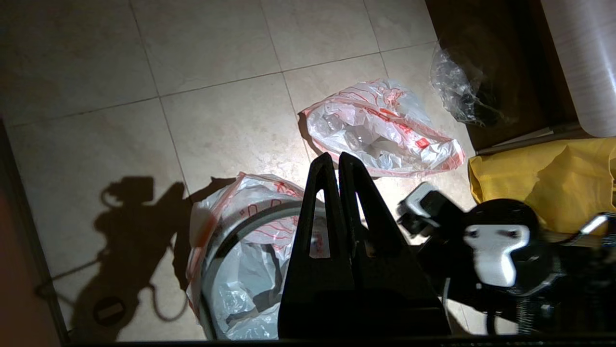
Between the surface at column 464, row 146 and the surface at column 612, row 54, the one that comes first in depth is the surface at column 612, row 54.
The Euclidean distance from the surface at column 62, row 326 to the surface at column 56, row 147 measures 38.1 cm.
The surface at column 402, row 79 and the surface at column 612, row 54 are 45.3 cm apart.
